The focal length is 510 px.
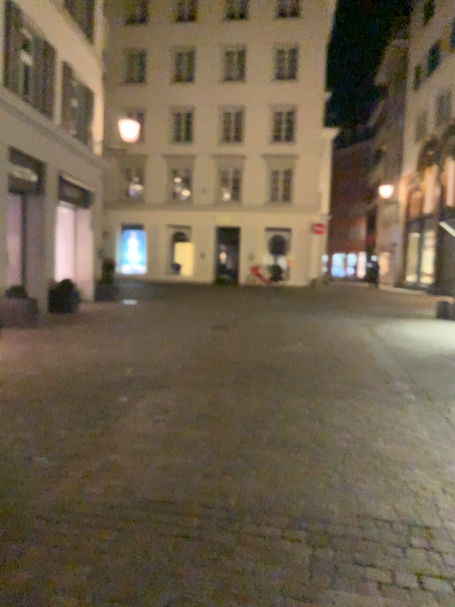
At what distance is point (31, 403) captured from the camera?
15.0 ft

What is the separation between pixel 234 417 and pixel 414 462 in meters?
1.47

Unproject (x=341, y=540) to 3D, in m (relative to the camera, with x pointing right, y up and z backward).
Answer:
(0.57, -1.22, -2.57)

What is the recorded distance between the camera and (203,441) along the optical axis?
12.5 feet

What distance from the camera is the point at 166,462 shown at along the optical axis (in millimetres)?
3426

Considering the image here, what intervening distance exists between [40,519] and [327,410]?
2.74 m

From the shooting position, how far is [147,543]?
2467 mm

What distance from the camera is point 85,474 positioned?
322cm

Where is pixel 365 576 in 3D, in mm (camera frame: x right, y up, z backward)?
(622, -1255, -2305)

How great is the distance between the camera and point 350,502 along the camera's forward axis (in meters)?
2.96

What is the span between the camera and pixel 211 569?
7.50ft

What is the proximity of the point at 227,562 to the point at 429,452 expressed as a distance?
211cm

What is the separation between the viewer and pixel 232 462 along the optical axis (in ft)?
11.3

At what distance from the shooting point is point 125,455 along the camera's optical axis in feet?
11.6

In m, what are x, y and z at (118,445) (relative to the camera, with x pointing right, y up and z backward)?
(-0.78, -1.07, -3.70)
